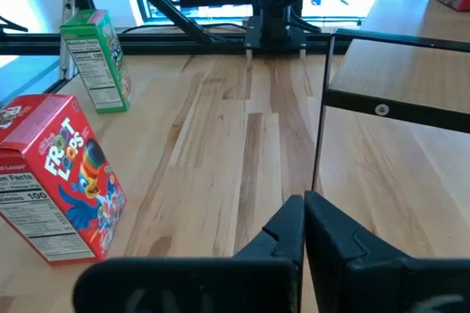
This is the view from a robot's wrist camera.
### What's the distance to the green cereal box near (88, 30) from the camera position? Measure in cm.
approximately 34.8 cm

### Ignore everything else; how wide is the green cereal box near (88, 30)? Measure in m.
approximately 0.064 m

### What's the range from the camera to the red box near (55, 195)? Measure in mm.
approximately 193 mm

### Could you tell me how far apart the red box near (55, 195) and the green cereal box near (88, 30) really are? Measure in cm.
approximately 24.7 cm

